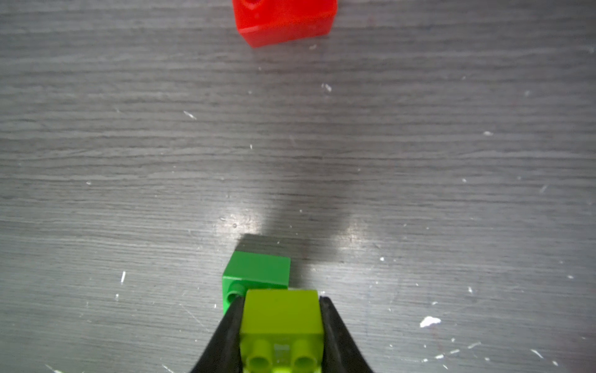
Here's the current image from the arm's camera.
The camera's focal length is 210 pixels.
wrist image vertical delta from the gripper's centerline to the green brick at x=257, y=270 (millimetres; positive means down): -8
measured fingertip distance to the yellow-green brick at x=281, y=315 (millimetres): 17
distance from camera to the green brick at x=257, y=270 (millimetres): 103
